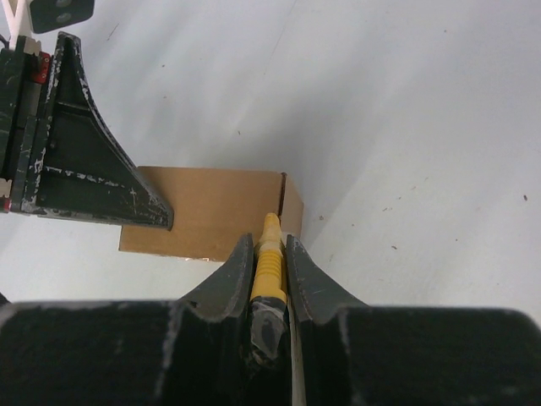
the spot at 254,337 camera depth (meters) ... 0.081
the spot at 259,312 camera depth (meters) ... 0.084
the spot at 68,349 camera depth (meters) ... 0.032
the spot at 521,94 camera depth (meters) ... 0.287
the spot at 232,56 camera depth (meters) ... 0.355
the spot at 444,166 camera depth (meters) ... 0.289
